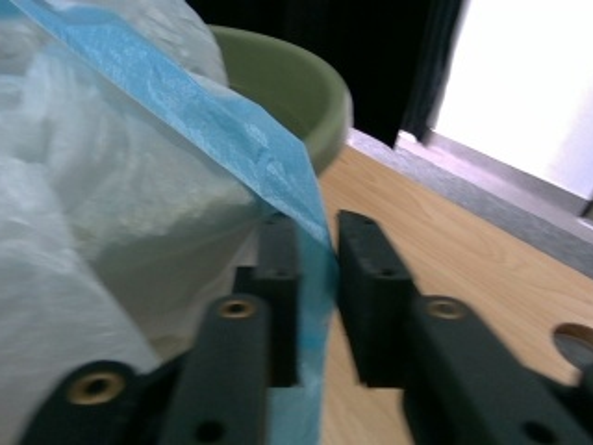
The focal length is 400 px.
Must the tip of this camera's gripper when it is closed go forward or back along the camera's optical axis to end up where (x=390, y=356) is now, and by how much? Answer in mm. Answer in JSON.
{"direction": "back", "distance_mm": 34}

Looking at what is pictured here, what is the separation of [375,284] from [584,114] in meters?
1.72

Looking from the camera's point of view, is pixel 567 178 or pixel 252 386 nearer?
pixel 252 386

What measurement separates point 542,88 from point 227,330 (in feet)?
5.86

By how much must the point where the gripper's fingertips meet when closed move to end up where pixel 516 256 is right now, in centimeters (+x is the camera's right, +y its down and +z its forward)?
(20.6, 2.7, 28.2)

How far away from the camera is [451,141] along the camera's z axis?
1865mm

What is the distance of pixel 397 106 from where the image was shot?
1485 millimetres

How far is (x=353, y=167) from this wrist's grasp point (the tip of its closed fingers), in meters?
0.41

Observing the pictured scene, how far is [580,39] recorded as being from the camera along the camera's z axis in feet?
4.50

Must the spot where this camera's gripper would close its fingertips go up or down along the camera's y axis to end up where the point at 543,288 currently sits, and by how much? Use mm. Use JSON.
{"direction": "down", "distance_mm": 51}

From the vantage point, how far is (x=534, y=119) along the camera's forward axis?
1.56m

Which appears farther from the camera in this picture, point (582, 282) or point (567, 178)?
point (567, 178)

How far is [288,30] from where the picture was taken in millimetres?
1417

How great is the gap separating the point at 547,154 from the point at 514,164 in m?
0.13

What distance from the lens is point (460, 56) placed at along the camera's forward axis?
1710mm

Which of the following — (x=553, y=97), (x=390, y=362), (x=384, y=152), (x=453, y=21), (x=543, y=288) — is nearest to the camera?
(x=390, y=362)

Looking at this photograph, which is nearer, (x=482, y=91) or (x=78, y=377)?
(x=78, y=377)

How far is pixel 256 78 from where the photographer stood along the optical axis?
23.1 cm

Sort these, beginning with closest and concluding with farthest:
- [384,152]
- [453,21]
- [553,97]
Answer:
[553,97] < [453,21] < [384,152]

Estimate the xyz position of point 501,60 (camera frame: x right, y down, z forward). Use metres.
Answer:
(0.794, -0.631, 1.588)

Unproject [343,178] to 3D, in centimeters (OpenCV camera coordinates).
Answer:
(5.7, -5.3, 49.1)

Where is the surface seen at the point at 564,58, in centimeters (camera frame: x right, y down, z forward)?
(92.9, -57.1, 142.6)

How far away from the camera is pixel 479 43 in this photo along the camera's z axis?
1.63 meters

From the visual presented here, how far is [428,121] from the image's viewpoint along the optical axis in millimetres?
1935

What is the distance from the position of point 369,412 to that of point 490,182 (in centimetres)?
166.1

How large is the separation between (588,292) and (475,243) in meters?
0.10

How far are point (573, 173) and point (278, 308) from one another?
1784 millimetres
